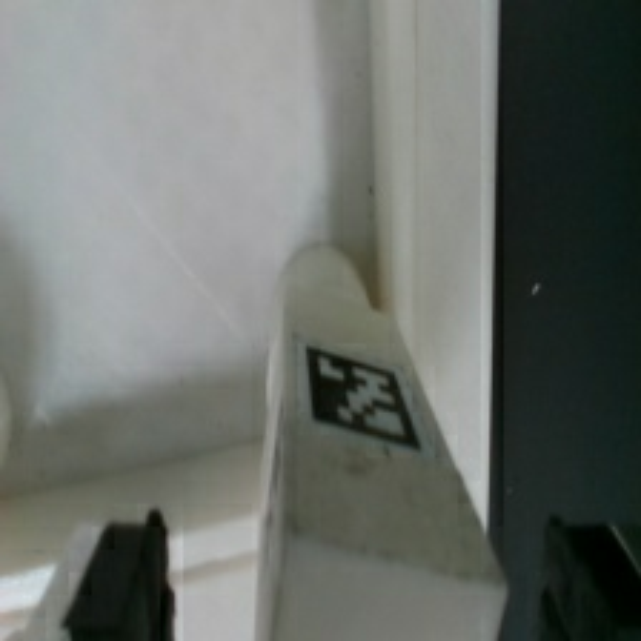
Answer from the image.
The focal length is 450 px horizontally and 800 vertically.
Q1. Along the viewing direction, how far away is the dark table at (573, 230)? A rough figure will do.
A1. approximately 0.15 m

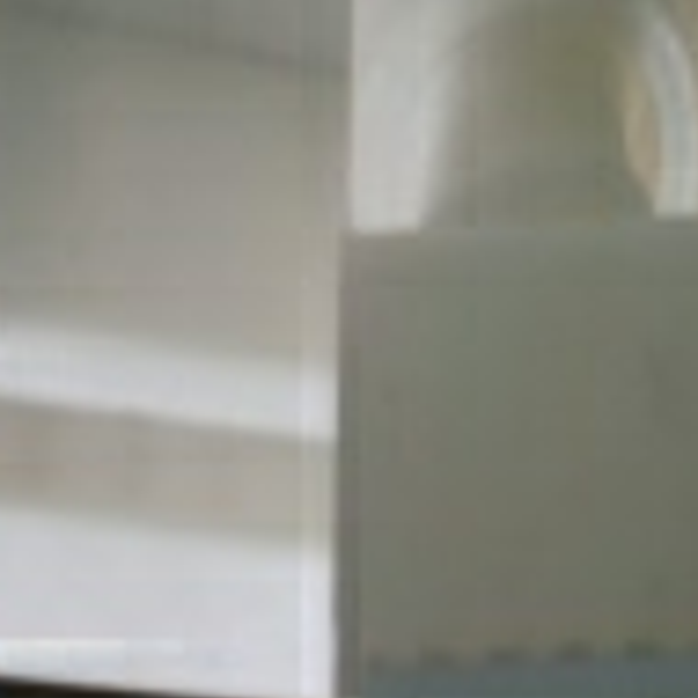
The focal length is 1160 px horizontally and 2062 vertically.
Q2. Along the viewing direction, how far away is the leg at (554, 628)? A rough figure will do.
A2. approximately 0.08 m

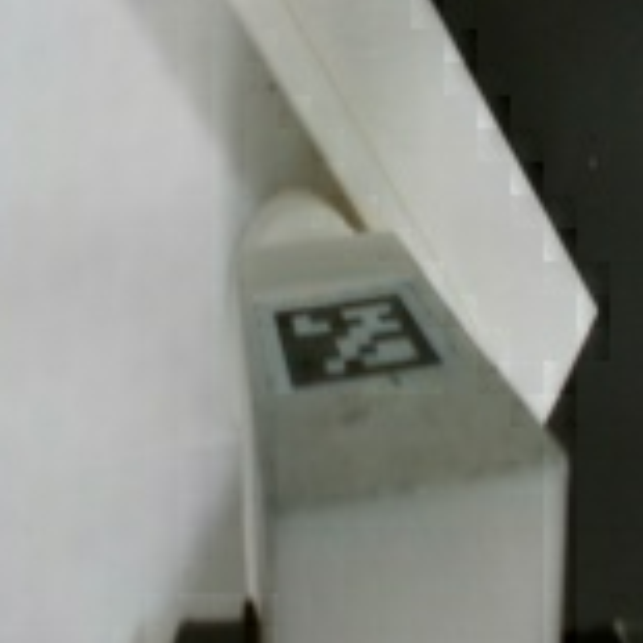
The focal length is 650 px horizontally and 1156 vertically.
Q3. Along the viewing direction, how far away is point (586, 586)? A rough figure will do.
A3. approximately 0.18 m

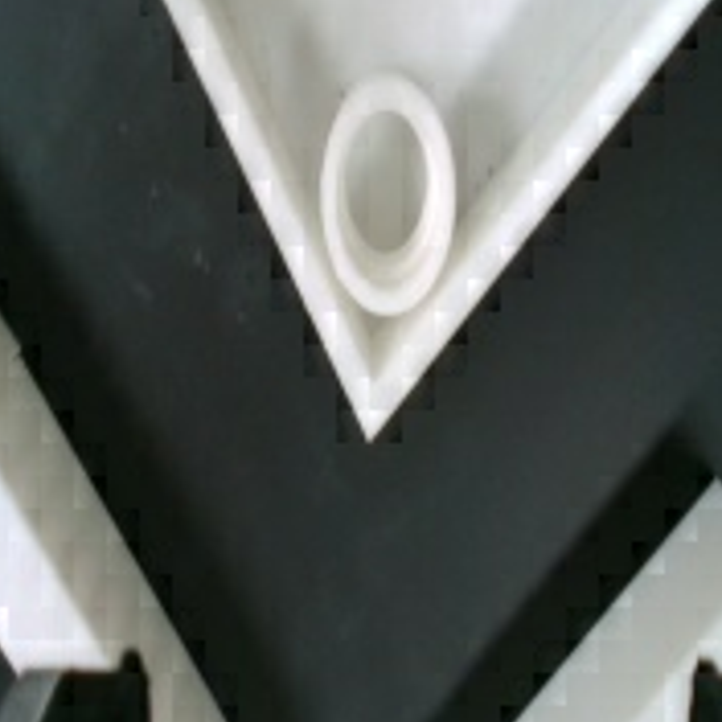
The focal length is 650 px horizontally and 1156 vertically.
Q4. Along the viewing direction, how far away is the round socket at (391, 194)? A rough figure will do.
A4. approximately 0.18 m

